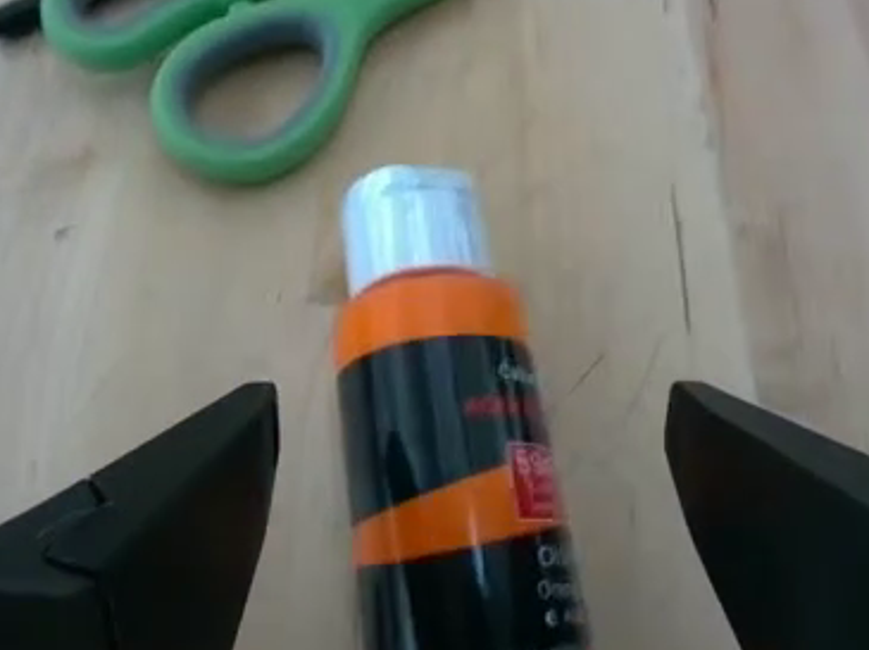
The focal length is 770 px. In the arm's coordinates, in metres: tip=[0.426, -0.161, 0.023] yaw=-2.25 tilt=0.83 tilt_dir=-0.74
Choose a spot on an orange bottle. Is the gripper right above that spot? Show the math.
Orange bottle: at (472, 603)
Going straight down, the gripper lands at: (474, 417)
Gap right in the image: about -0.001 m
Gap up in the image: about -0.025 m
Image right, in the arm's axes = (cos(yaw), sin(yaw)) = (cos(-2.25), sin(-2.25)) = (-0.628, -0.778)
Image up, in the arm's axes = (-sin(yaw), cos(yaw)) = (0.778, -0.628)
Move = gap right * image right + gap up * image up = -0.001 * (-0.628, -0.778) + (-0.025) * (0.778, -0.628) = (-0.019, 0.016) m
Target = tip + move = (0.426, -0.161) + (-0.019, 0.016) = (0.407, -0.145) m
Length of the move = sqrt((-0.019)^2 + 0.016^2) = 0.025 m
Lined up (within 0.02 m)? 0.025 >= 0.02, so no
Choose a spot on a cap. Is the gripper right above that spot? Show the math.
Cap: at (413, 225)
Going straight down, the gripper lands at: (474, 417)
Gap right in the image: about -0.008 m
Gap up in the image: about 0.035 m
Image right, in the arm's axes = (cos(yaw), sin(yaw)) = (cos(-2.25), sin(-2.25)) = (-0.628, -0.778)
Image up, in the arm's axes = (-sin(yaw), cos(yaw)) = (0.778, -0.628)
Move = gap right * image right + gap up * image up = -0.008 * (-0.628, -0.778) + 0.035 * (0.778, -0.628) = (0.032, -0.016) m
Target = tip + move = (0.426, -0.161) + (0.032, -0.016) = (0.458, -0.177) m
Length of the move = sqrt(0.032^2 + (-0.016)^2) = 0.036 m
Lined up (within 0.02 m)? 0.036 >= 0.02, so no
